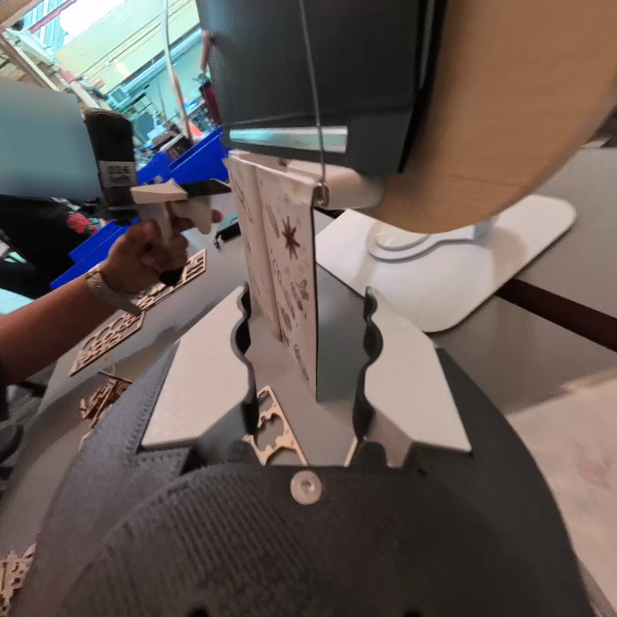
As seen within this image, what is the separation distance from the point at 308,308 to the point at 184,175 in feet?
2.65

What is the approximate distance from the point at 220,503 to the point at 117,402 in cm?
4.3

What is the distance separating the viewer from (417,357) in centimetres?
8.5

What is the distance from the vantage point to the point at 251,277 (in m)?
0.30

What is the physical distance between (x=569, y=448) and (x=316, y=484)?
158 mm

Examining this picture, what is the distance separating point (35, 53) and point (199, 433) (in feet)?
23.77

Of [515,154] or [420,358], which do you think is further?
[420,358]

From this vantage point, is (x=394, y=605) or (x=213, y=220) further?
(x=213, y=220)

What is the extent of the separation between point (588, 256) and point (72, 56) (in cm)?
716.7

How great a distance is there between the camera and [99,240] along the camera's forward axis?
2.321 feet

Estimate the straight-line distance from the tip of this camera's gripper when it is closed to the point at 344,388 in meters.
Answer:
0.10

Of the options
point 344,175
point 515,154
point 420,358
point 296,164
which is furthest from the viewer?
point 296,164

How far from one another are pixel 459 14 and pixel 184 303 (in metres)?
0.45

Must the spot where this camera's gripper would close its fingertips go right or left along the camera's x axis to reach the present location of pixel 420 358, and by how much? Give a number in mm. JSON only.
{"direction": "right", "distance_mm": 37}

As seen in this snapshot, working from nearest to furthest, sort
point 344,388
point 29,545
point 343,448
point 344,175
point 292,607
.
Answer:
point 292,607 < point 344,175 < point 343,448 < point 344,388 < point 29,545

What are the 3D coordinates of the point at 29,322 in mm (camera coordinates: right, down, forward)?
(-396, 20, 367)

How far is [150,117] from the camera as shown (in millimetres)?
4466

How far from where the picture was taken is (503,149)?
6.6 centimetres

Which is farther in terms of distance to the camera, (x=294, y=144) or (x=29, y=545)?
(x=29, y=545)

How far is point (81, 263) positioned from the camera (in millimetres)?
549

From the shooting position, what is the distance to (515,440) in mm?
62

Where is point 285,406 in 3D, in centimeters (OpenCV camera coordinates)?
(-2.0, 8.5, 22.4)

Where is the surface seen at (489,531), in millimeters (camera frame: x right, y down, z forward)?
(31, 38, 44)

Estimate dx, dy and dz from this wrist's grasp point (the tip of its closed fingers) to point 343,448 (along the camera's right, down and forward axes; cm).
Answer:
(2.5, 11.3, 3.0)

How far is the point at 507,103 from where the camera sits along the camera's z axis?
6.2cm

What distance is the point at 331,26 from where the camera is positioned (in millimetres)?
92

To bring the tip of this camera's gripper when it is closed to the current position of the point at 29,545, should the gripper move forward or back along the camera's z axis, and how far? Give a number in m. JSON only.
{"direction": "forward", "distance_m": 0.113}
